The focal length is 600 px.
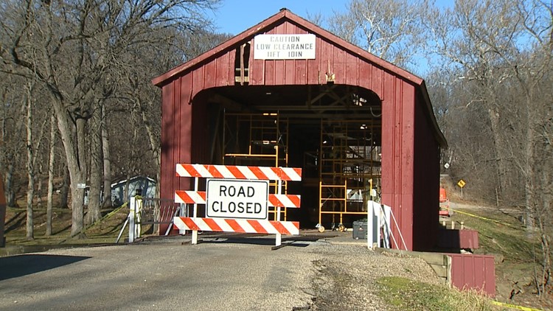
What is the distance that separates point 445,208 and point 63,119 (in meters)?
30.1

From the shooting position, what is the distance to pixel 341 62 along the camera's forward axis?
1634cm

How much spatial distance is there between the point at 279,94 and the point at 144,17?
9799 mm

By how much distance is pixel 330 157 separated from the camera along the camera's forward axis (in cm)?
2731

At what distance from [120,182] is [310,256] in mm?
50994

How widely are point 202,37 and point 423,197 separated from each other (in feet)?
45.4

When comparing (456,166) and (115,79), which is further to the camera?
(456,166)

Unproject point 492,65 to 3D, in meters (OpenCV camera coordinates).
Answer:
(15.53, -6.48, 43.19)

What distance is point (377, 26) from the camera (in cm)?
4406

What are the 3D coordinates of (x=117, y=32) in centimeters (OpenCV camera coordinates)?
(-685, -532, 2594)

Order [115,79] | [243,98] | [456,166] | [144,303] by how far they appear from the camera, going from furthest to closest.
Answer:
[456,166], [115,79], [243,98], [144,303]

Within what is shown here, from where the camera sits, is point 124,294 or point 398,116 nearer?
point 124,294

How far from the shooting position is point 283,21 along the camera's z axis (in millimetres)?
16625

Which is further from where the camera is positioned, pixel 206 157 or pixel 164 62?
pixel 164 62

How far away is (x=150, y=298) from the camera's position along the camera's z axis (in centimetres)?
702

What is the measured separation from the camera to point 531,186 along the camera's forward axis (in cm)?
2236

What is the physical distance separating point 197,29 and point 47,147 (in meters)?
27.9

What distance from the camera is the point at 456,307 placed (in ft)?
25.8

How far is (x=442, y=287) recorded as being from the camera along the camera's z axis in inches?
381

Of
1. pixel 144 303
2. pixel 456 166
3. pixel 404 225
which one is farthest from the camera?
pixel 456 166

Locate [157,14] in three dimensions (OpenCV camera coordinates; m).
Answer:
(-5.31, -6.30, 26.84)

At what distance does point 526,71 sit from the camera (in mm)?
31891

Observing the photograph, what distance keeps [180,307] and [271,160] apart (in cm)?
1686
